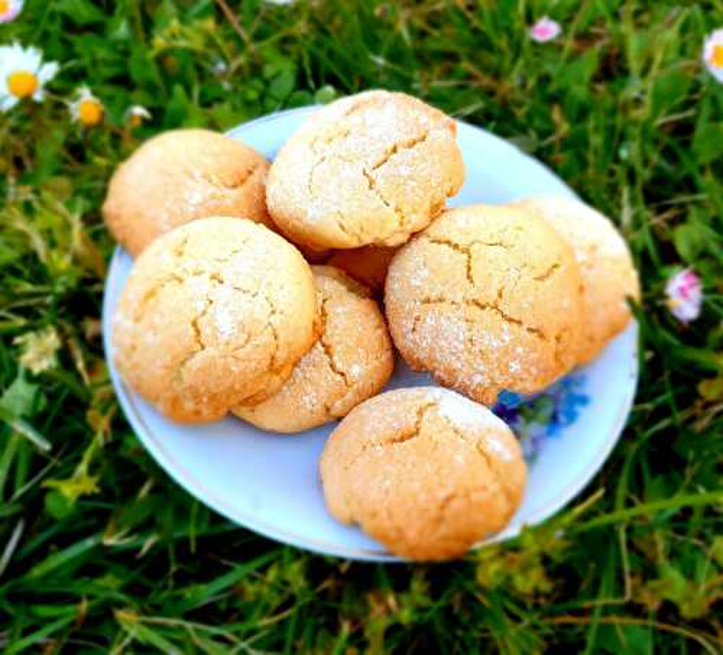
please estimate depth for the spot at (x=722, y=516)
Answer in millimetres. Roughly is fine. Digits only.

447

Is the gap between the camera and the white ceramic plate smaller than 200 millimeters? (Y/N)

N

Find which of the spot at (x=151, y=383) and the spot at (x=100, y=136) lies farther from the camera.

spot at (x=100, y=136)

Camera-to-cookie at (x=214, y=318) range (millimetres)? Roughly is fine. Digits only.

347

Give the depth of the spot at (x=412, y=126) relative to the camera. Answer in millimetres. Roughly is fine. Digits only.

360

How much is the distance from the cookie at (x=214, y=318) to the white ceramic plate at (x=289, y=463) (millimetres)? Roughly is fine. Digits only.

62

